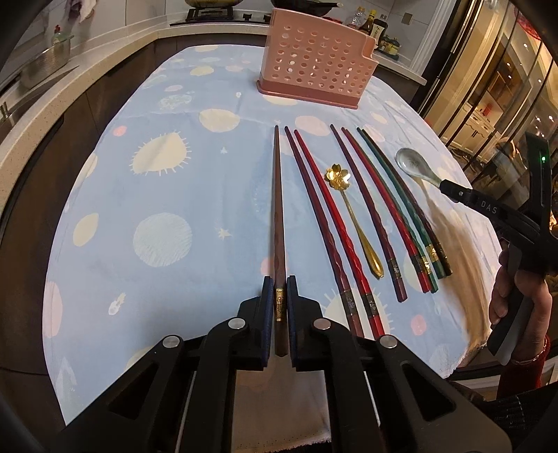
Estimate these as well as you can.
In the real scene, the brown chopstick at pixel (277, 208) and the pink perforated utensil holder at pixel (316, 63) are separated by 24.7 centimetres, point to point.
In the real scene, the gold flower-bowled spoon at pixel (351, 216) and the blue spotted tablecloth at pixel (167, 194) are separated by 16.5 centimetres, point to point.
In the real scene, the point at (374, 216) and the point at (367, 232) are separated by 2.2 centimetres, point to point.
